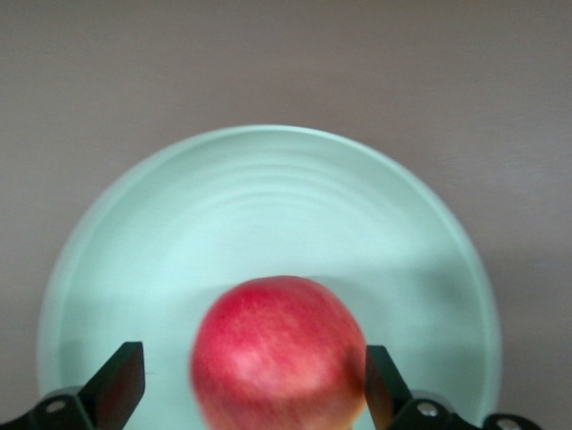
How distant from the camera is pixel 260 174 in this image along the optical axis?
0.700ft

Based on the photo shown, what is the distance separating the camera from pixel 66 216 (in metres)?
0.224

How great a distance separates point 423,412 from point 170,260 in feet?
0.509

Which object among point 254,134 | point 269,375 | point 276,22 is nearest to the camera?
point 269,375

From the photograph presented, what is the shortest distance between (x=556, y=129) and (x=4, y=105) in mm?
330

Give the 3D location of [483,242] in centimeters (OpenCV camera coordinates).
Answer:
(11.3, 1.6, 21.7)

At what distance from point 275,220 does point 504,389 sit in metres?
0.159

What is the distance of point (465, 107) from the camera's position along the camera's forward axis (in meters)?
0.222

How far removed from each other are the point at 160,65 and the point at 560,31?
23.9cm

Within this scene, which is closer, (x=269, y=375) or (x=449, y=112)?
(x=269, y=375)

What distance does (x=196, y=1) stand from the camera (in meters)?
0.230

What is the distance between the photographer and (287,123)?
0.734 feet

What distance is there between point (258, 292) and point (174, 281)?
2.98 inches

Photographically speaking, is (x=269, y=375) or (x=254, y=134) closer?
(x=269, y=375)

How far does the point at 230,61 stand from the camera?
22.7 centimetres

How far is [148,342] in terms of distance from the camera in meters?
0.213

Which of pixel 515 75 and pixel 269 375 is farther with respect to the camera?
pixel 515 75

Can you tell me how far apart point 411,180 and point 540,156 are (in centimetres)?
8.3

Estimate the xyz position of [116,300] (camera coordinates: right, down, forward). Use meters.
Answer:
(-0.095, 0.048, 0.211)

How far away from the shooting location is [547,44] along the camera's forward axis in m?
0.223

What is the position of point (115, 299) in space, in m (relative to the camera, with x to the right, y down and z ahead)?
(-0.096, 0.048, 0.211)

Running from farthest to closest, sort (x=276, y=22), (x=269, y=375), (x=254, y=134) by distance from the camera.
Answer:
(x=276, y=22)
(x=254, y=134)
(x=269, y=375)

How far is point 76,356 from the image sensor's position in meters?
0.206
